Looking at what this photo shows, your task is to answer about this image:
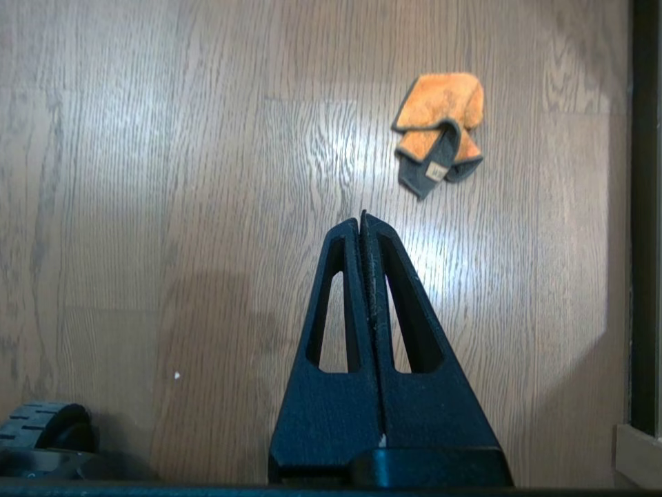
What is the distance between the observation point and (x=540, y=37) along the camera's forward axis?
0.625m

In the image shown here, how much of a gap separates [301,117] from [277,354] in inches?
12.61

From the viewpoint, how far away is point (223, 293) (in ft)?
1.925

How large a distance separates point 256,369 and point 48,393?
278 mm

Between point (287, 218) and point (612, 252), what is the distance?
447mm

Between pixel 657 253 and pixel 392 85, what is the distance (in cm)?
40.3

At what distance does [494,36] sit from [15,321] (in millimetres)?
766

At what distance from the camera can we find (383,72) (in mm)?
612

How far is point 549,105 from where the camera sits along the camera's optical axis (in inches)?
24.37

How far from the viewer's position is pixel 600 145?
61.9cm

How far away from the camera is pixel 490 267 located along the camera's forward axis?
0.600 meters

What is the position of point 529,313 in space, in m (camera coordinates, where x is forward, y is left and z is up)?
(0.598, -0.266, -0.087)

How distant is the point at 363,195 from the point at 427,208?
0.088m

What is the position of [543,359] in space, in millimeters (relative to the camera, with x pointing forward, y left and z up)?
(595, -284, -148)

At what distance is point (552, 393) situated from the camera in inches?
23.31

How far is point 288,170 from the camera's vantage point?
1.964 ft

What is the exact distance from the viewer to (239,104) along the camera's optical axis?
60.3 cm

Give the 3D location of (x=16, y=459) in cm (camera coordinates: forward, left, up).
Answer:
(38.5, 28.0, -18.8)
